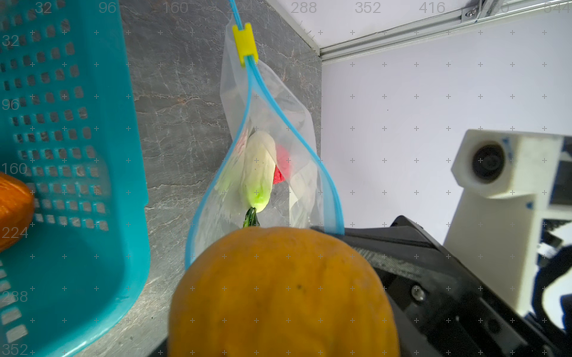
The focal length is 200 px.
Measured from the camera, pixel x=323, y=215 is 11.9 cm away.
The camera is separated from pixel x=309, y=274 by 5.9 cm.
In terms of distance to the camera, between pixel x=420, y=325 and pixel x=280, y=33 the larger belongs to pixel x=280, y=33.
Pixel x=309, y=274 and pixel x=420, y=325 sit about 9.4 cm from each other.
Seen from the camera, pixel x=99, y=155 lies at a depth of 11.4 cm.
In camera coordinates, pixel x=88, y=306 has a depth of 11.2 cm.
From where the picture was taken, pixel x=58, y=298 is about 11.4 cm away.
